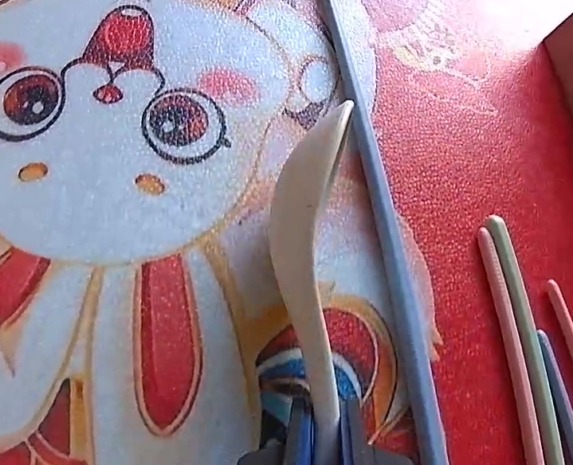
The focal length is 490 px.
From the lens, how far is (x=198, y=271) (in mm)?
136

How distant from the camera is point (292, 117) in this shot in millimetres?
169

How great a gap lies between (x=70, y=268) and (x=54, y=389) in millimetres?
33

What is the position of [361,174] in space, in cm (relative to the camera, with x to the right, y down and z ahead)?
(2.6, -2.0, 17.0)

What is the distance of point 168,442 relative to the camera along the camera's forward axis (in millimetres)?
115

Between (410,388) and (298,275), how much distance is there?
54 mm

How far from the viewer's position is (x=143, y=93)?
0.502ft

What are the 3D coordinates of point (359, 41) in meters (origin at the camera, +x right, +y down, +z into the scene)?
(0.030, -0.083, 0.199)

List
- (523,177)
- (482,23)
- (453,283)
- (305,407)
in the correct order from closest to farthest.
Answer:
1. (305,407)
2. (453,283)
3. (523,177)
4. (482,23)

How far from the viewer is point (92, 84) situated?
14.8cm

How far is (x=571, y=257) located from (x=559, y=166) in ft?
0.17

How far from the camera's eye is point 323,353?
11.6 centimetres

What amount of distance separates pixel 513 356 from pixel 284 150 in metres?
0.11

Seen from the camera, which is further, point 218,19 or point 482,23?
point 482,23

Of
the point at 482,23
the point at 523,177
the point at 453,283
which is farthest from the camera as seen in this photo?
the point at 482,23

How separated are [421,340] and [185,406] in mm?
75

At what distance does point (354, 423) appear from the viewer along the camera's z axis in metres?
0.10

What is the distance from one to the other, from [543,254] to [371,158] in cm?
8.9

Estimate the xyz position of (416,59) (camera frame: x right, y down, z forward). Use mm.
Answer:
(57, -80, 209)

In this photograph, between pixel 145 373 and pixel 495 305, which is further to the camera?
pixel 495 305

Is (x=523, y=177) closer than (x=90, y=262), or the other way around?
(x=90, y=262)

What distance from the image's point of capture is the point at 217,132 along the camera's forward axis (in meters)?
0.16

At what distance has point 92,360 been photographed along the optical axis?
11.6 cm
